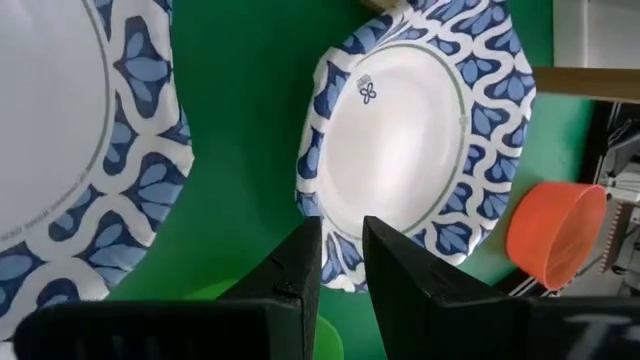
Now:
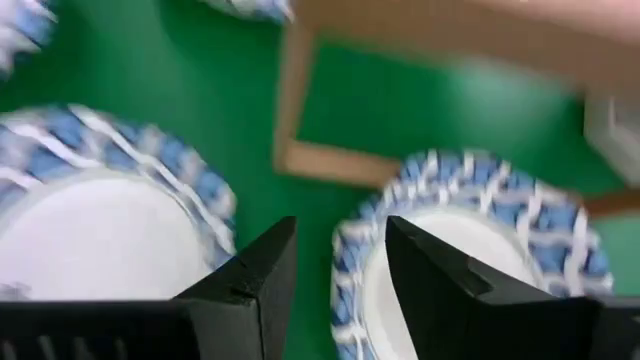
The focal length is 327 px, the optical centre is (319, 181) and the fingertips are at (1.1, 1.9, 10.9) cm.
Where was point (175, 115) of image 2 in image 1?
out of view
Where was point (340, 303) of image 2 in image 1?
[311, 149]
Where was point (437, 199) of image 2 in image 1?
[423, 34]
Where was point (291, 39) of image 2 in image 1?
out of view
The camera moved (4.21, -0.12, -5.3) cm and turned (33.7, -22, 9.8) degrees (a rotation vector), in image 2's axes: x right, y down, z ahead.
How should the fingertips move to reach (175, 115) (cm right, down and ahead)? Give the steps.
Same point in image 1: out of view, so can't triangulate
Depth ≈ 23.0 cm
Right of the camera = (x − centre x) × depth ÷ focal length = (175 − 319) × 23.0 ÷ 327 = -10.1 cm
Down from the camera = (y − centre y) × depth ÷ focal length = (115 − 181) × 23.0 ÷ 327 = -4.6 cm
Offset = (right, down, depth) − fingertips = (-10.1, -4.6, 23.0) − (1.1, 1.9, 10.9) = (-11.2, -6.5, 12.1) cm
Between the fingers? no
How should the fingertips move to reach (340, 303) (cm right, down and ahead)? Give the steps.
Same point in image 1: (311, 149)
Lens distortion: small
Without the rotation = (311, 149) rotated by (-33.7, 22, -9.8) degrees = (466, 352)
Parallax in x = 466 − 340 = 126 px
Pixels from centre = 466 − 319 = 147 px
Depth = (focal length × move right − pixels from centre × move ahead) ÷ parallax = (327 × 4.21 − 147 × (-5.3)) ÷ 126 = (1376.67 − (-779.1)) ÷ 126 = 2155.77 ÷ 126 = 17.1 cm
Right of the camera = (x − centre x) × depth ÷ focal length = (340 − 319) × 17.1 ÷ 327 = 1.1 cm
Down from the camera = (y − centre y) × depth ÷ focal length = (303 − 181) × 17.1 ÷ 327 = 6.4 cm
Offset = (right, down, depth) − fingertips = (1.1, 6.4, 17.1) − (1.1, 1.9, 10.9) = (0.0, 4.5, 6.2) cm
Between the fingers? no
